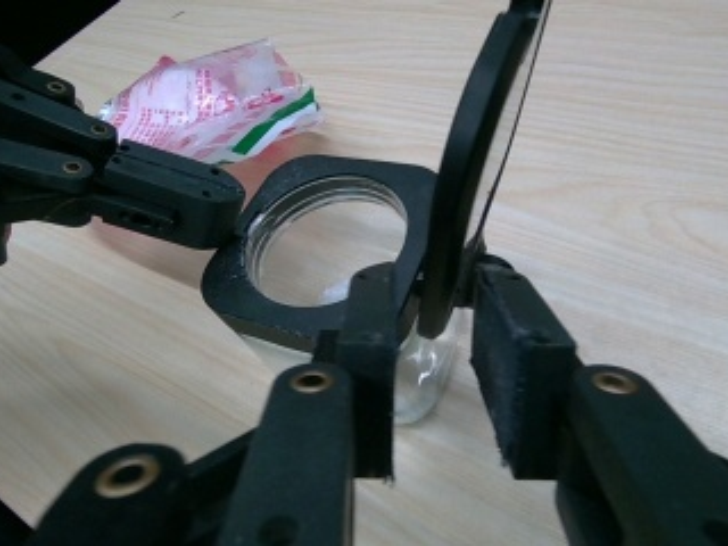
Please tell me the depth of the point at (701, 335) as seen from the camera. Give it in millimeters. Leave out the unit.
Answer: 195
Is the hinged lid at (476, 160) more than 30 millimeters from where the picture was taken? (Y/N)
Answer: Y
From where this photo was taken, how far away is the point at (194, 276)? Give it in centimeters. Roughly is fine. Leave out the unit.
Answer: 29
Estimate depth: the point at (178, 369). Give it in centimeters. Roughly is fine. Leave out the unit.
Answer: 25
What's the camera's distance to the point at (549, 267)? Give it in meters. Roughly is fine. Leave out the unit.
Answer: 0.23
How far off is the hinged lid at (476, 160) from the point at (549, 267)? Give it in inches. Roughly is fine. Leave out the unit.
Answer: 7
